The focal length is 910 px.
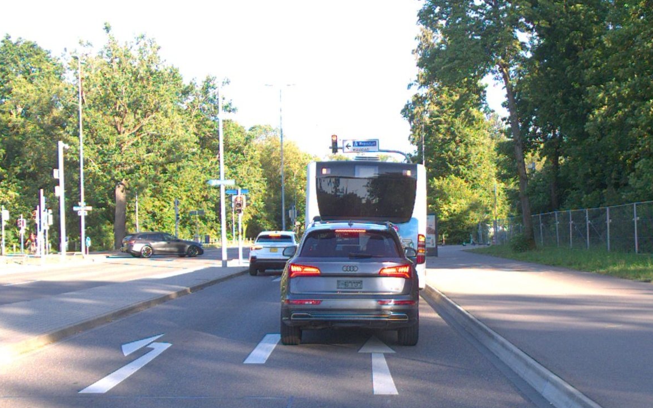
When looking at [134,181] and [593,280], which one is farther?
[134,181]

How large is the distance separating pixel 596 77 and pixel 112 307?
3071 cm

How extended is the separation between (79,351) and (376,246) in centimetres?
397

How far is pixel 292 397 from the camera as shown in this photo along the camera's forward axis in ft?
27.4

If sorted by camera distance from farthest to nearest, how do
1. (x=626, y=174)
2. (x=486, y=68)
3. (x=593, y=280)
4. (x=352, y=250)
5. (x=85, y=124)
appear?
(x=85, y=124), (x=486, y=68), (x=626, y=174), (x=593, y=280), (x=352, y=250)

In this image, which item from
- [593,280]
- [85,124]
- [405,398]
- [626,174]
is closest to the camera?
[405,398]

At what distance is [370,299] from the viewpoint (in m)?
11.5

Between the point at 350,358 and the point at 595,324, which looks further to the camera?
the point at 595,324

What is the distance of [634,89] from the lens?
3447 cm

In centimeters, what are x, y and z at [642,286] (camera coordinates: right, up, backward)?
(677, -169, -1908)

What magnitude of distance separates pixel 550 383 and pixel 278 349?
4.13 m

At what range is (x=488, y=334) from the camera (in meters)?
12.6

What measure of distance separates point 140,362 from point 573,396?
509 cm

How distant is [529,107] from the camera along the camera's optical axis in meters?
50.0

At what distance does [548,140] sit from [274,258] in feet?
85.0

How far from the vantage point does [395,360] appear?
1083 centimetres

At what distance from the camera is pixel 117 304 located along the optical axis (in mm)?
17270

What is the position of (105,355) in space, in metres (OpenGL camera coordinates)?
(-2.71, -1.77, -11.22)

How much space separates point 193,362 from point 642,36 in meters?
27.4

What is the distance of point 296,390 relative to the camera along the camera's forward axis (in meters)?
8.76

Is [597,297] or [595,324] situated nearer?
[595,324]

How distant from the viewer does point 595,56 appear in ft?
137

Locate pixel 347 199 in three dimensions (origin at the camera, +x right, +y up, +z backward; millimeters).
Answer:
(430, 97, -18678)
